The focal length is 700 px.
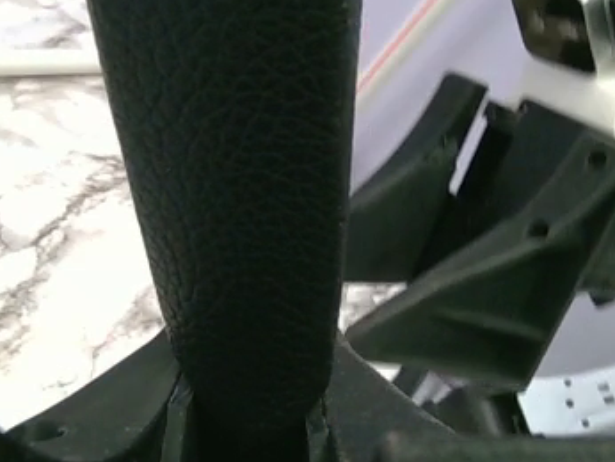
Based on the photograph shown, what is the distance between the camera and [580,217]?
0.793 ft

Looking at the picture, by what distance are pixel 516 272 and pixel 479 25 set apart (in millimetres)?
569

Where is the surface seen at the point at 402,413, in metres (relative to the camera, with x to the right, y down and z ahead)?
(0.011, 0.021, 0.082)

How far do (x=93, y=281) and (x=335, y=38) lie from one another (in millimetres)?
558

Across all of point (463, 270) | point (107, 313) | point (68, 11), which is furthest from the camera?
point (68, 11)

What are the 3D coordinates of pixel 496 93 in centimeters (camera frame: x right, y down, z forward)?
(21.0, -15.3, 77.5)

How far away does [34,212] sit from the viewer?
0.590 meters

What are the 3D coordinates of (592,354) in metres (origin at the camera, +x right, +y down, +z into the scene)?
(0.341, 0.148, 0.842)

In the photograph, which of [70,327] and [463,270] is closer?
[463,270]

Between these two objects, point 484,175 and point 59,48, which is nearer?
point 484,175

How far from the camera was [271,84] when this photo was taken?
6.2 centimetres

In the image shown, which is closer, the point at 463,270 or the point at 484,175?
the point at 463,270

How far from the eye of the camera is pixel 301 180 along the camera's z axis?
6.9cm

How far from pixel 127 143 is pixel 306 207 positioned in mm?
19

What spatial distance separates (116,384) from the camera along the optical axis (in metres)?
0.089

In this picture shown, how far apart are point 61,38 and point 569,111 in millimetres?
615

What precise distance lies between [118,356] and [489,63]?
49.9 centimetres

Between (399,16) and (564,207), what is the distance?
0.597 meters

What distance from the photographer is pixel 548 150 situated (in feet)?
0.904

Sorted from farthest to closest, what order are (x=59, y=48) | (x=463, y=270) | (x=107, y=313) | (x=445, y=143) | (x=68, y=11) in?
(x=68, y=11) → (x=59, y=48) → (x=107, y=313) → (x=445, y=143) → (x=463, y=270)

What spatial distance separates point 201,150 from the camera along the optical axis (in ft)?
0.217

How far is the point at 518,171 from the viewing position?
28.7 centimetres

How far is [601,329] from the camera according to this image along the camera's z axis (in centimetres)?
82.4
